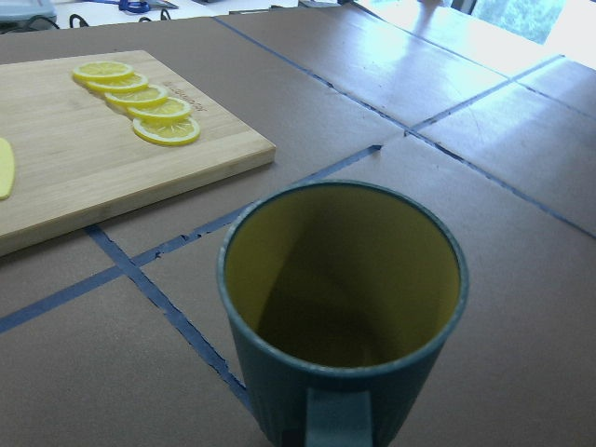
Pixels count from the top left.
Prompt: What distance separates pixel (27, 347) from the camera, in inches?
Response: approximately 9.2 inches

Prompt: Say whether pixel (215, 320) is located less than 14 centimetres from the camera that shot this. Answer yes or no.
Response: no

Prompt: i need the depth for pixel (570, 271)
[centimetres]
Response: approximately 39.7 centimetres

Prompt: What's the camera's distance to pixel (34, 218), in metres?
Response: approximately 0.283 metres

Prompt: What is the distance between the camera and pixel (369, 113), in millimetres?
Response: approximately 564 millimetres

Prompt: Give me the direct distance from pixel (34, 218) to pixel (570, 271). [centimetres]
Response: approximately 44.0 centimetres

